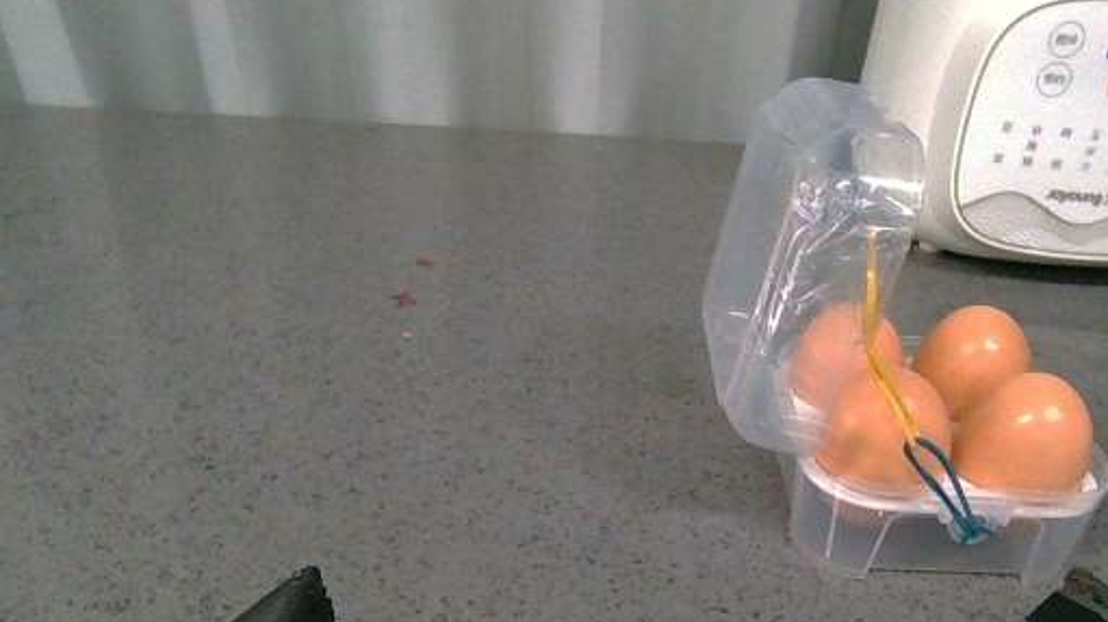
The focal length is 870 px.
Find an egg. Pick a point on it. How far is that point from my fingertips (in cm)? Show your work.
Where the fingertips would meet: pixel (681, 601), depth ≈ 10.2 cm
Egg: pixel (1024, 438), depth ≈ 25.9 cm
Ahead = object depth - fingertip depth = 25.9 - 10.2 = 15.7 cm
Right of the fingertips ≈ 11.7 cm
Down from the fingertips ≈ -1.5 cm
Straight-line distance = √(ahead² + right² + down²) = √(15.7² + 11.7² + (-1.5)²) = 19.6 cm
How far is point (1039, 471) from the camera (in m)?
0.260
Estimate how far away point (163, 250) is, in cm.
47.9
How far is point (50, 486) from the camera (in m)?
0.298
